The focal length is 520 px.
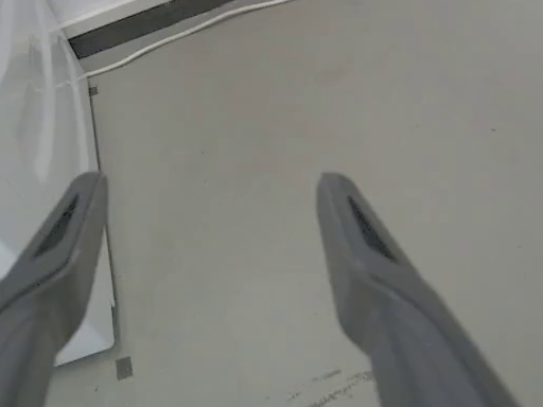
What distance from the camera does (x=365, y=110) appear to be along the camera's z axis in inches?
26.34

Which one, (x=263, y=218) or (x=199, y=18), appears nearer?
(x=263, y=218)

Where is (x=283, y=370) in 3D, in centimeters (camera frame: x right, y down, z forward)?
(0.9, 15.3, 50.0)

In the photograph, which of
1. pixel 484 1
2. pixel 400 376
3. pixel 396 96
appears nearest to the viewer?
pixel 400 376

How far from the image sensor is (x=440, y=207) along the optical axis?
1.890 ft

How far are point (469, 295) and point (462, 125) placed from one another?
21.4cm

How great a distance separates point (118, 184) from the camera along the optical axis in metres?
0.667

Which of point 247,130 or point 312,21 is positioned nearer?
point 247,130

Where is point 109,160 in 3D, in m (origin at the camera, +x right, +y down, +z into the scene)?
(-0.224, -0.059, 0.694)

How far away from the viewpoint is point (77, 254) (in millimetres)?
86

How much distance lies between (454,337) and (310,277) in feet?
1.550

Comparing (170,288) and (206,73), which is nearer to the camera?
(170,288)

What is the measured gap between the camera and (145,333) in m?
0.538

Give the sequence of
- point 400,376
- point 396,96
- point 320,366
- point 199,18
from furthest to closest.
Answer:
point 199,18 > point 396,96 > point 320,366 > point 400,376

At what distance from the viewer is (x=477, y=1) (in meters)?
0.751

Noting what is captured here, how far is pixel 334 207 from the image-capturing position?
105mm

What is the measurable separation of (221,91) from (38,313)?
2.242 ft

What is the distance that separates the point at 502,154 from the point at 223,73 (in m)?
0.381

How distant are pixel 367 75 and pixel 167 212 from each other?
321 mm

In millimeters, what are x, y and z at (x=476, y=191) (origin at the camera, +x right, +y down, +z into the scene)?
(213, -14, 582)

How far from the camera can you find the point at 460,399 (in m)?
0.072

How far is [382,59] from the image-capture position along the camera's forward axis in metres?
0.715

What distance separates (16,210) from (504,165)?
0.494 metres
